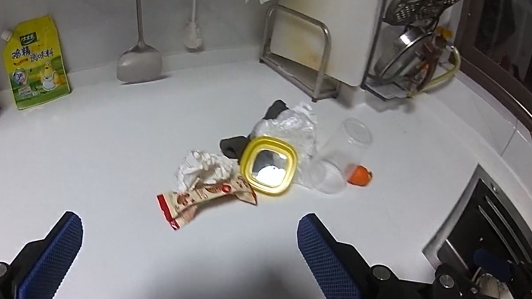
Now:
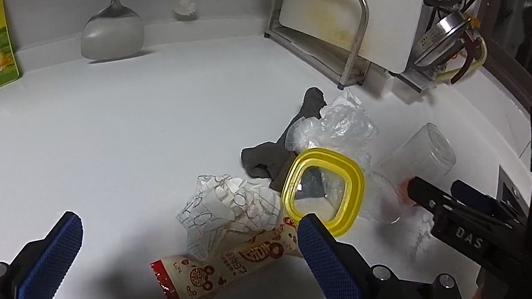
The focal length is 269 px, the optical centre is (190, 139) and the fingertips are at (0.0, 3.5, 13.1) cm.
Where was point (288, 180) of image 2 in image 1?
[246, 158]
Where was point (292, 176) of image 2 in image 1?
[249, 156]
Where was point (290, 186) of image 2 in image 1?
[248, 162]
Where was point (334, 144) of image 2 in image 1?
[280, 135]
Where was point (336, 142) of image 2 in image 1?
[282, 134]
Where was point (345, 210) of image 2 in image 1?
[286, 179]
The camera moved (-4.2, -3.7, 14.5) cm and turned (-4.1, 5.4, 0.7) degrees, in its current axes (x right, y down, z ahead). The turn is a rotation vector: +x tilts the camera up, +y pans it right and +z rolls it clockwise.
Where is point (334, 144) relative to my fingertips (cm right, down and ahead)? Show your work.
In image 1: (280, 135)
Lens distortion: too large to triangulate
Estimated depth ≈ 22.3 cm
Right of the camera ≈ 13.3 cm
Down from the camera ≈ 0.5 cm
From the fingertips = (right, down, depth) - fingertips = (13.3, 0.5, 22.3) - (0.0, 3.5, 13.1) = (13.3, -3.0, 9.2) cm
Would closing now pinch that exact spot? no
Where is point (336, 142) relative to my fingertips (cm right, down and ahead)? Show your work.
In image 1: (282, 134)
Lens distortion: too large to triangulate
Estimated depth ≈ 22.2 cm
Right of the camera ≈ 13.5 cm
Down from the camera ≈ 0.3 cm
From the fingertips = (right, down, depth) - fingertips = (13.5, 0.3, 22.2) - (0.0, 3.5, 13.1) = (13.5, -3.2, 9.1) cm
Would closing now pinch that exact spot? no
